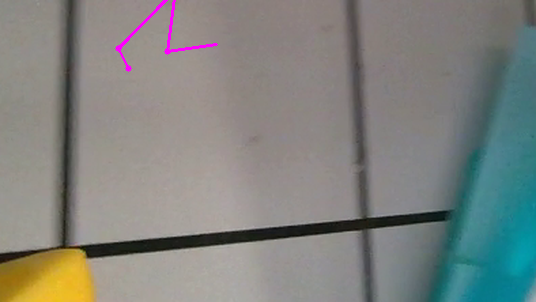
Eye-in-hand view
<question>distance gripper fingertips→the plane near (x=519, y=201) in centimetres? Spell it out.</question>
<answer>Sixteen centimetres</answer>
